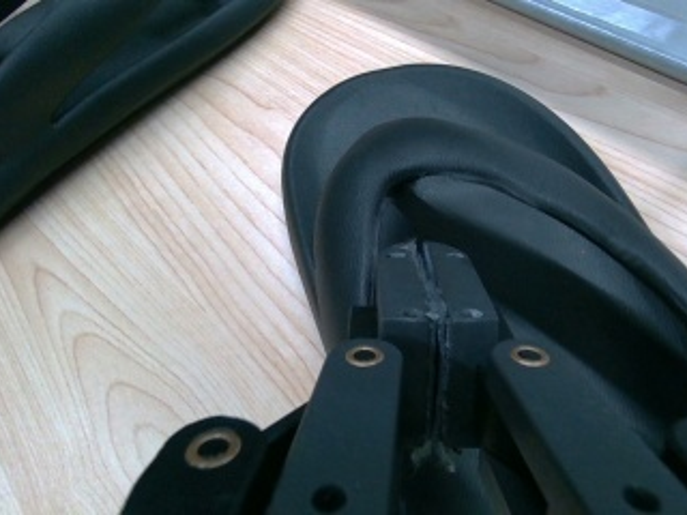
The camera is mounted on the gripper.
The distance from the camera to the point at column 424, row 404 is 81 mm.
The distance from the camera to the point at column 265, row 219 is 202 mm.
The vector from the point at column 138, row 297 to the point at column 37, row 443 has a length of 63 mm.
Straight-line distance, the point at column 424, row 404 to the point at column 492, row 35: 200 mm.
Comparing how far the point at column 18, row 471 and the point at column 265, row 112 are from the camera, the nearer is the point at column 18, row 471.
